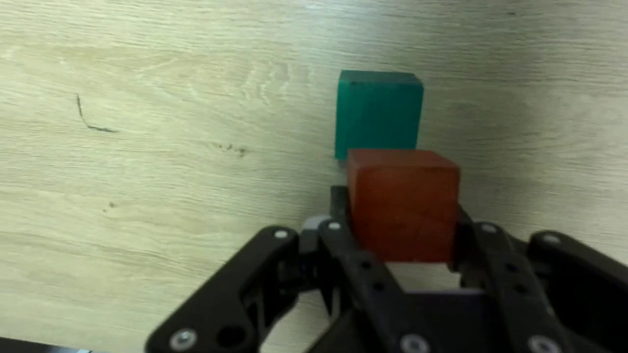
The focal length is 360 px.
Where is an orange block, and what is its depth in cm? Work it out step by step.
Position in the image: (402, 180)
Edges: (350, 205), (457, 206)
Apparent size = sqrt((457 - 350)^2 + (206 - 205)^2) = 107 px
Physical size: about 4.0 cm
Distance = focal length * physical size / apparent size = 360 * 4.0 / 107 = 13.5 cm
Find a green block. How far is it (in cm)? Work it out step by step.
Position in the image: (380, 96)
Edges: (336, 114), (419, 118)
Apparent size = sqrt((419 - 336)^2 + (118 - 114)^2) = 83 px
Physical size: about 4.8 cm
Distance = focal length * physical size / apparent size = 360 * 4.8 / 83 = 20.8 cm
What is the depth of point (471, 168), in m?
0.27
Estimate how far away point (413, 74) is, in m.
0.24
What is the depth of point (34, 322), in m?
0.38
